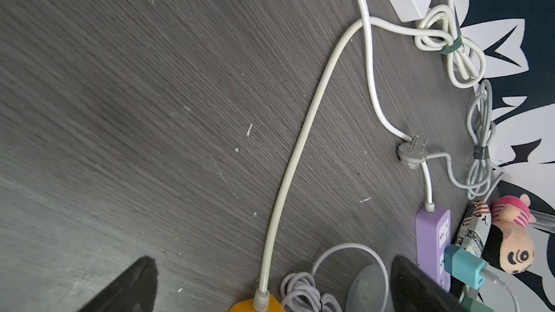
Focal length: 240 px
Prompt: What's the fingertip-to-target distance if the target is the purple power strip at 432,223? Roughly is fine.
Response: 0.37 m.

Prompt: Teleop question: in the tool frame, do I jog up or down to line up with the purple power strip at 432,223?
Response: Down.

